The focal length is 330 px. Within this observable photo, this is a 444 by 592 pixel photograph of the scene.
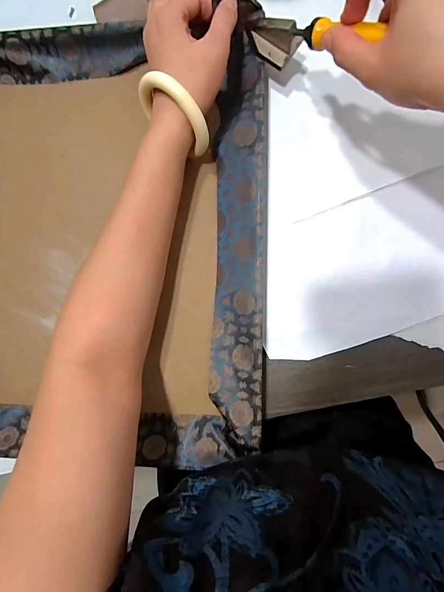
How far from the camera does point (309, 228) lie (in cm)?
34.6

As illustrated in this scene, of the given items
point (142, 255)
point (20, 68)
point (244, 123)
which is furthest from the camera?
point (20, 68)

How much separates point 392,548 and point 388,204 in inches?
11.13

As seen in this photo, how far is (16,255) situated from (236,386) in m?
0.28

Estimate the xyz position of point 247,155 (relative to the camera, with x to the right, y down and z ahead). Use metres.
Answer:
(0.025, -0.135, 0.320)

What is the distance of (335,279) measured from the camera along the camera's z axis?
0.34 m

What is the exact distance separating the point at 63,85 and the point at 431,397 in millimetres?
1183

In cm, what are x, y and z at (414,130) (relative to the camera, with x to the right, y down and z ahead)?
(18.1, -15.6, 31.5)

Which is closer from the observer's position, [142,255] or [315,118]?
[142,255]

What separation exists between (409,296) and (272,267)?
0.14 meters

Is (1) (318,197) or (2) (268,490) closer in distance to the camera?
(2) (268,490)

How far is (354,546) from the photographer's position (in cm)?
17.0

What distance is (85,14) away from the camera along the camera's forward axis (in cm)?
36.2

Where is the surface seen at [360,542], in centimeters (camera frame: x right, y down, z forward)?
(7.1, 12.6, 17.1)

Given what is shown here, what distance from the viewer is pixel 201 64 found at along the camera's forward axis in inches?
10.73

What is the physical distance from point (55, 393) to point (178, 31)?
306 millimetres

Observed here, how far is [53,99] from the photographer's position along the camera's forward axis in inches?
14.28

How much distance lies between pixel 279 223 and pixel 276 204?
2.1 centimetres

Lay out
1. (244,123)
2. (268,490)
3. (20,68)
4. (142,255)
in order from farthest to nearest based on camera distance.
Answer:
(20,68), (244,123), (142,255), (268,490)

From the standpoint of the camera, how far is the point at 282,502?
230 millimetres

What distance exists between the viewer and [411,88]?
0.656 ft

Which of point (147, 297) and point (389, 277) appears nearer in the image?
point (147, 297)

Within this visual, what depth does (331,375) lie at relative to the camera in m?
0.34
